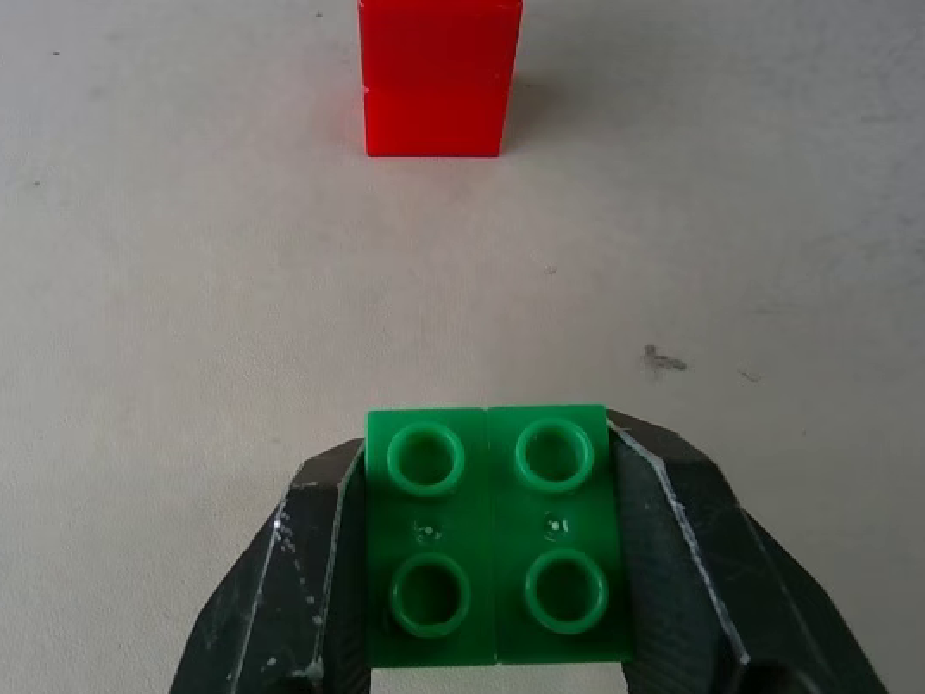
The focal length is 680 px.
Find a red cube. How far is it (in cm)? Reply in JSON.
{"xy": [437, 56], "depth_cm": 13.8}
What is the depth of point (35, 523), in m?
0.123
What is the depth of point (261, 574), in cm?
6.7
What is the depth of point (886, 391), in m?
0.134
